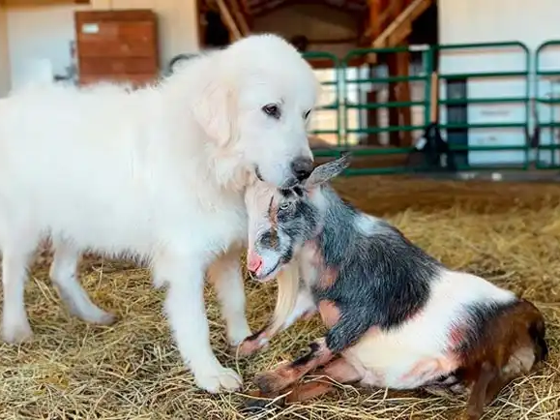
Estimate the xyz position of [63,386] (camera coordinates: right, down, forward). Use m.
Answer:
(-0.71, 0.58, 2.51)

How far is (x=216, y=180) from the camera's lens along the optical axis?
7.98ft

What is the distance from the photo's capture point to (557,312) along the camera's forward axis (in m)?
3.05

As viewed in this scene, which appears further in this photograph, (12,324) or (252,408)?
(12,324)

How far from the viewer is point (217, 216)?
8.09 ft

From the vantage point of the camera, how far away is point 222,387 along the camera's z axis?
243 cm

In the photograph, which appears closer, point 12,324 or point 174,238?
point 174,238

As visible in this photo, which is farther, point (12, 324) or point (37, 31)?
point (37, 31)

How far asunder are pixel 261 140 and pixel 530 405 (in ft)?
3.62

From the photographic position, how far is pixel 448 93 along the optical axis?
28.3 ft

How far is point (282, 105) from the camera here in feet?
7.62

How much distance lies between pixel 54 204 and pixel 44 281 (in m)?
1.15

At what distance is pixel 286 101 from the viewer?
2.32 meters

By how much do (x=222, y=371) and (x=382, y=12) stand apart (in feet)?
33.5

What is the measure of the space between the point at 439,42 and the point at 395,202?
3037mm

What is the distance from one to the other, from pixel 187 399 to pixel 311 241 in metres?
0.63

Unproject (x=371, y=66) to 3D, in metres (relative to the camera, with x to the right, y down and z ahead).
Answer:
(1.73, -2.70, 14.56)

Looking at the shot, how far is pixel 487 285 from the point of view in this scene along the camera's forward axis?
2.42 m

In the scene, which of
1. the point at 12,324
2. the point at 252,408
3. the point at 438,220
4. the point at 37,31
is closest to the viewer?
the point at 252,408

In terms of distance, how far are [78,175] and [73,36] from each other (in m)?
12.5

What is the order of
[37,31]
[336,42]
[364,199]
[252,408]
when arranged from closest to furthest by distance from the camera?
[252,408]
[364,199]
[37,31]
[336,42]

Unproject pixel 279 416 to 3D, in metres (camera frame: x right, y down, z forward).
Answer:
(0.00, 0.60, 2.22)

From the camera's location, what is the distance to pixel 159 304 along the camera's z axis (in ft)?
11.2
